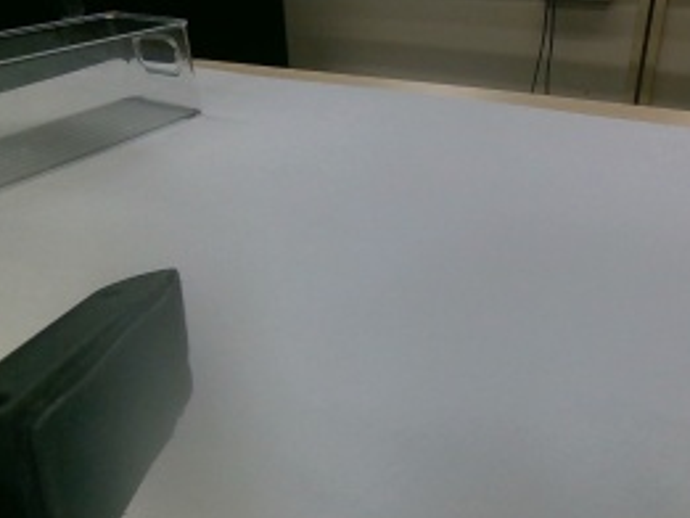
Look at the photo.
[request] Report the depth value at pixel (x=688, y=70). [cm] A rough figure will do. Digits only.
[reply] 131
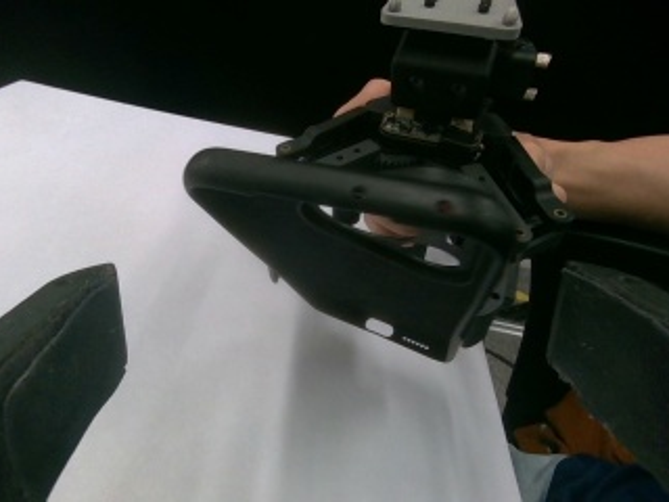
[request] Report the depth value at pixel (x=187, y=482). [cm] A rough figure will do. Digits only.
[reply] 19
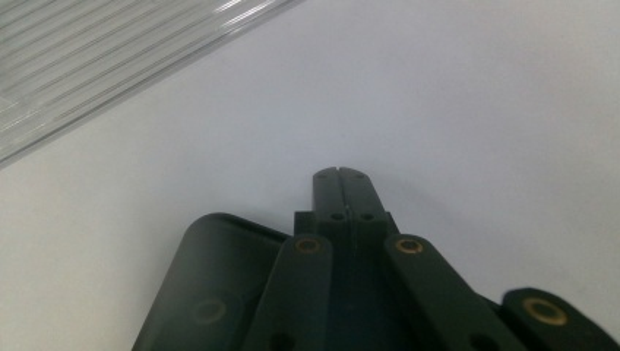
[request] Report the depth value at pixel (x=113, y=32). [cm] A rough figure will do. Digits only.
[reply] 16
